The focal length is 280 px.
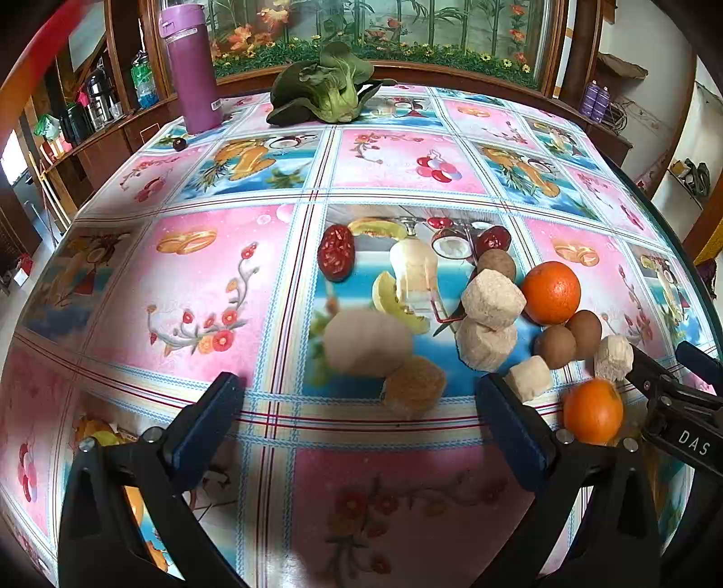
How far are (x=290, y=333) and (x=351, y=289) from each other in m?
0.038

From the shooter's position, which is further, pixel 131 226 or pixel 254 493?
pixel 131 226

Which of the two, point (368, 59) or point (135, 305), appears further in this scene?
point (368, 59)

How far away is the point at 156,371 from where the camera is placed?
0.110m

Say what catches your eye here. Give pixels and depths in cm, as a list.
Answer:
- larger round orange (550, 291): 10.9 cm
- wrinkled red date (336, 253): 13.7 cm
- tan disc (415, 386): 9.8 cm

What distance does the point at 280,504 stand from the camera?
8.1 centimetres

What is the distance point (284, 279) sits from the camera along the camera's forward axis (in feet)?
0.473

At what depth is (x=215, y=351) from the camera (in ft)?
0.391

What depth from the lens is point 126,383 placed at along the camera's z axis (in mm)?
103

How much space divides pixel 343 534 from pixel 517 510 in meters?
0.071

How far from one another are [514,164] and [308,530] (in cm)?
33.6

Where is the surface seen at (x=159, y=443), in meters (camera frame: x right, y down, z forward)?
(-0.058, 0.042, 0.057)

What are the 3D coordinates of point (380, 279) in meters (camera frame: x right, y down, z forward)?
(0.011, -0.010, 0.144)

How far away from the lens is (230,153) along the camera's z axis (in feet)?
0.797

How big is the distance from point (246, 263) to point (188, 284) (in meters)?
0.039

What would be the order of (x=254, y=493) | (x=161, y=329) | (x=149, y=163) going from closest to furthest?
(x=254, y=493), (x=161, y=329), (x=149, y=163)

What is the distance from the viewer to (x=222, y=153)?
244 millimetres

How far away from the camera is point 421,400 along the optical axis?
0.096 metres
